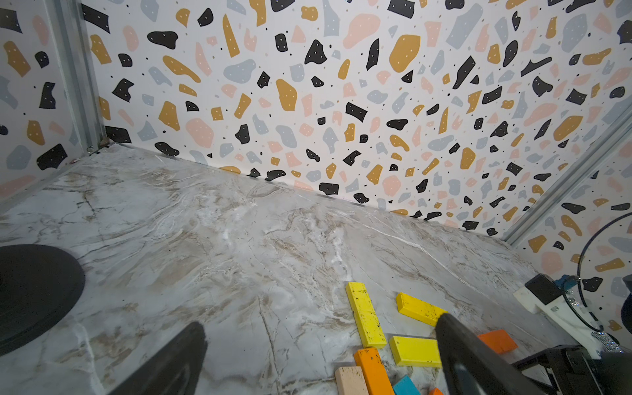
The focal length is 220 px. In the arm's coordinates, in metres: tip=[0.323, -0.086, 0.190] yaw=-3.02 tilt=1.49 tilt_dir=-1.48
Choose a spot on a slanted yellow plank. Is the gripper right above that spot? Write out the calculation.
Slanted yellow plank: pixel (369, 329)
Going straight down, the gripper lands: below the picture
Offset right in the picture: about 0.136 m
Offset up in the picture: about 0.117 m
Picture right, in the arm's axes = (cos(yaw), sin(yaw)) = (cos(-3.02), sin(-3.02)) = (-0.993, -0.121)
Picture up, in the arm's axes = (-sin(yaw), cos(yaw)) = (0.121, -0.993)
Move = offset right * picture right + offset up * picture up = 0.136 * (-0.993, -0.121) + 0.117 * (0.121, -0.993) = (-0.121, -0.133) m
Target = tip + move = (0.323, -0.086) + (-0.121, -0.133) = (0.202, -0.219) m
Length of the move = sqrt((-0.121)^2 + (-0.133)^2) = 0.180 m
Lined up (within 0.02 m)? 0.180 >= 0.02, so no
